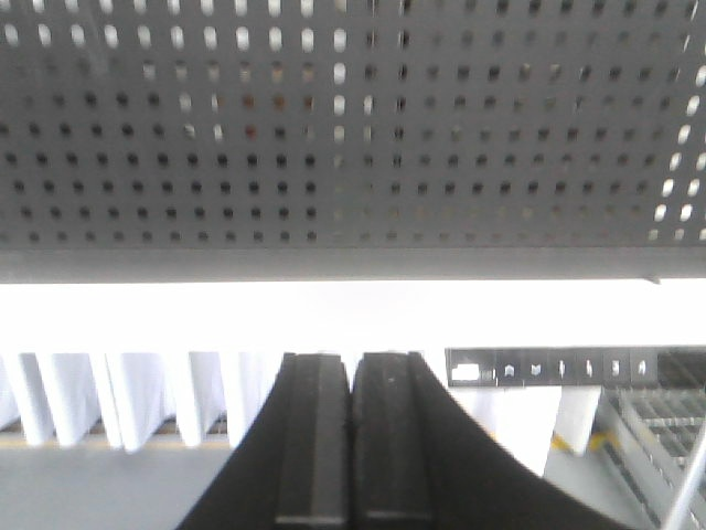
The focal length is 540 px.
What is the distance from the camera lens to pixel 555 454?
51.88 inches

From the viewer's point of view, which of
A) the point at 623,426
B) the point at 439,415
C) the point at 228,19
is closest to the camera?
the point at 439,415

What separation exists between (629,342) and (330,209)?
198 mm

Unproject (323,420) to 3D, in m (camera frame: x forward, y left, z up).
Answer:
(0.087, 0.004, -0.027)

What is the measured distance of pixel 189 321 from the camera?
0.326 metres

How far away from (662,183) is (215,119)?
256mm

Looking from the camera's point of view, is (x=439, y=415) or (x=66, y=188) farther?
(x=66, y=188)

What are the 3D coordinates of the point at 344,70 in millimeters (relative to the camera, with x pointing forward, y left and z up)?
(283, 3, 92)

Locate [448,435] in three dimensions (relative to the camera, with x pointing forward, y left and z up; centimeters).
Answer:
(8.1, -1.4, -2.8)

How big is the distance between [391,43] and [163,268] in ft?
0.614

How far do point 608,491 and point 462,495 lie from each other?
4.514 feet

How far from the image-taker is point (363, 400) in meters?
0.091

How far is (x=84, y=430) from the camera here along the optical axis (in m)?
1.300

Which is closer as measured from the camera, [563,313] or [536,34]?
[536,34]

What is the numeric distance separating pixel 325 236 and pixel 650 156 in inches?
7.48

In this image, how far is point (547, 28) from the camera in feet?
0.907

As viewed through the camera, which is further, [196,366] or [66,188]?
[196,366]

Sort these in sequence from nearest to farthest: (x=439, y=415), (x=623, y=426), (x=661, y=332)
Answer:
(x=439, y=415), (x=661, y=332), (x=623, y=426)

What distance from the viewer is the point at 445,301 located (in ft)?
1.109

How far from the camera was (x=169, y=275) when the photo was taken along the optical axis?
0.337 m

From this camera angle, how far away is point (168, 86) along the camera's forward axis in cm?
28.4

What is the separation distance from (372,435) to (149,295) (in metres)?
0.283

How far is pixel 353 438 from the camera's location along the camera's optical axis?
83mm
